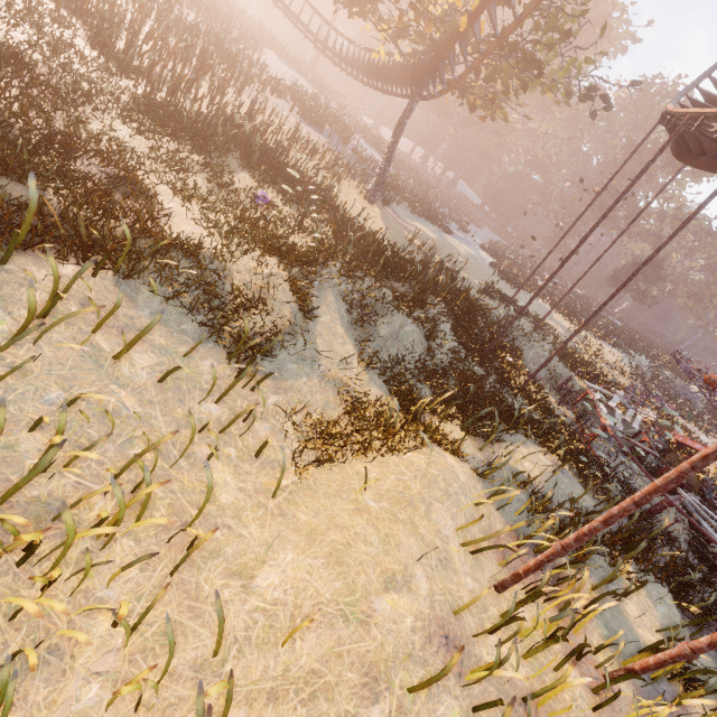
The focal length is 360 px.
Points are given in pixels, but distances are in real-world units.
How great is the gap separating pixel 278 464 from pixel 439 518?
122 inches

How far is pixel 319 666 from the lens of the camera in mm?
3941

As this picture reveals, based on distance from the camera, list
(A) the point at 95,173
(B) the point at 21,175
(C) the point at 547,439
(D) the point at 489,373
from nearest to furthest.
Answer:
(B) the point at 21,175
(A) the point at 95,173
(C) the point at 547,439
(D) the point at 489,373

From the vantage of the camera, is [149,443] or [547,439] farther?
[547,439]

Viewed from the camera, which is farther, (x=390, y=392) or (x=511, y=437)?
(x=511, y=437)

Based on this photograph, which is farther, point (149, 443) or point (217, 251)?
point (217, 251)

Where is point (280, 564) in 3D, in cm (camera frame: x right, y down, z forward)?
(-104, 275, 479)

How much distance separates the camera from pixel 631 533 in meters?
9.80

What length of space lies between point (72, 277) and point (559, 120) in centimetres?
7611

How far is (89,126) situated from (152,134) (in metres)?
2.48

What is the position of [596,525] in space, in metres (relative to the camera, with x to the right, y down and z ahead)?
(3.39, 2.38, 5.10)

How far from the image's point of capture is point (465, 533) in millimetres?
6715

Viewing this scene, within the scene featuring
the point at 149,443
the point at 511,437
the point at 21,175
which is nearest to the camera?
the point at 149,443

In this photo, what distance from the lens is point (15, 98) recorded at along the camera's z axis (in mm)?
6793

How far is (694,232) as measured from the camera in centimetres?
5644

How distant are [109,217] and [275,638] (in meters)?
7.00

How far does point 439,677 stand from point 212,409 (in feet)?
16.0

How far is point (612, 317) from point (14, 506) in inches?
2499

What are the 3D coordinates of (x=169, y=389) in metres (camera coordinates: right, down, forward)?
(-3.09, 0.50, 5.88)

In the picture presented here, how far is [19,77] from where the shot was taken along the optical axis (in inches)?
300

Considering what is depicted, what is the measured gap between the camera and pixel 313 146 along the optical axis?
20797 mm

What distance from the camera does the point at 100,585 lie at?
12.3 feet

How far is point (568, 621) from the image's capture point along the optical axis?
6.76m
